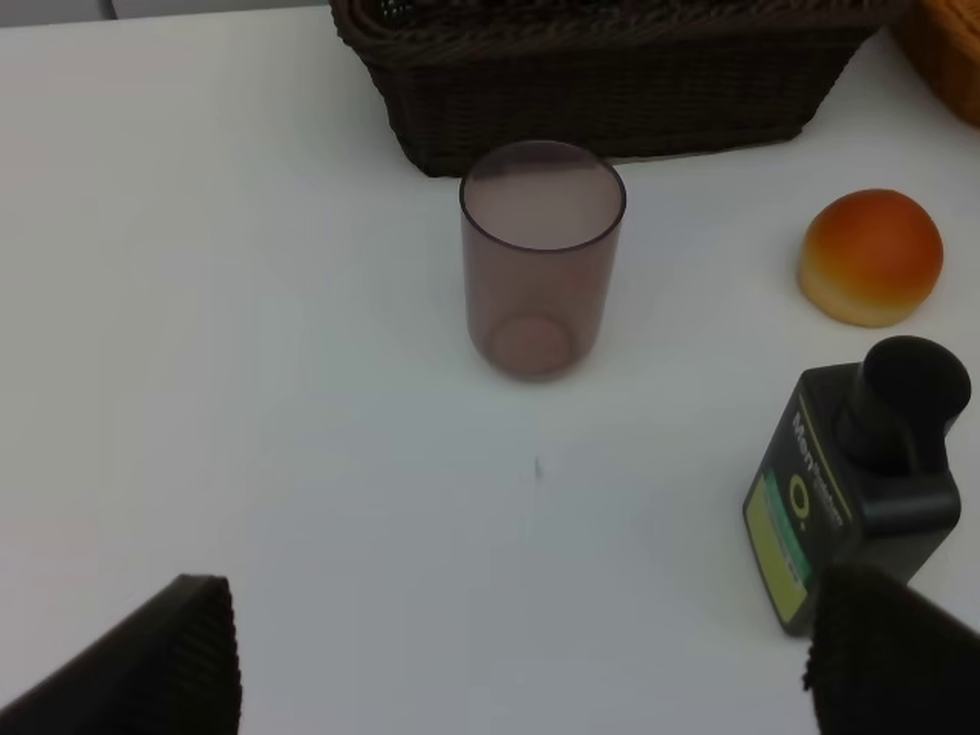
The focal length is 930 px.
How much jaw opening does the translucent pinkish cup require in inches? Just the number. 2.4
How long is the translucent pinkish cup, as best you can tell in inches? Just the number. 4.2
How much distance lies between the deep dark brown wicker basket at pixel column 613, row 92 and the translucent pinkish cup at pixel column 544, row 253, point to point in inches? Just the number. 6.5
